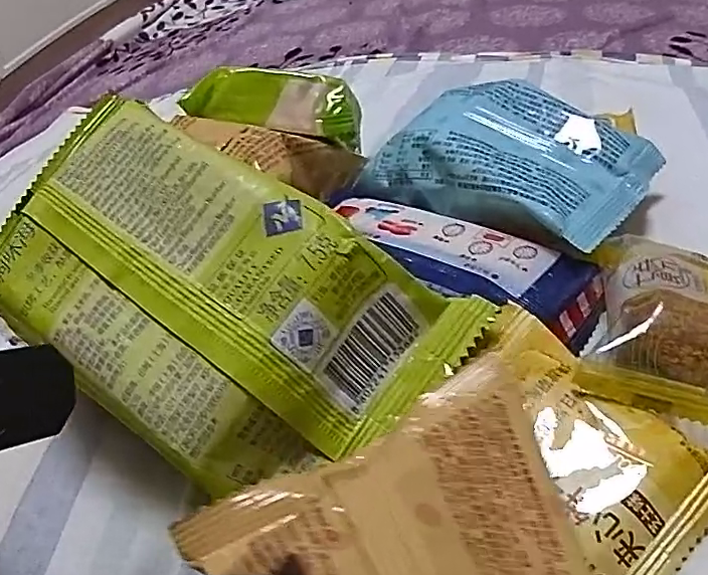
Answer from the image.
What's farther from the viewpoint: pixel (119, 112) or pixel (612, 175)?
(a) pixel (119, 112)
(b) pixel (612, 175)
(b) pixel (612, 175)
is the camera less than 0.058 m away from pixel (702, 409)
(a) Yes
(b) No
(b) No
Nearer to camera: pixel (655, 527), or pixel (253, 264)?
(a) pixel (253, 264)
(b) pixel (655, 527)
(b) pixel (655, 527)
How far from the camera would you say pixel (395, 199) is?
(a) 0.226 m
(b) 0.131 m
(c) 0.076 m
(a) 0.226 m
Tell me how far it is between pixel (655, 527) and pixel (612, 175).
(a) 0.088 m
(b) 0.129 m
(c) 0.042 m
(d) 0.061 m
(b) 0.129 m
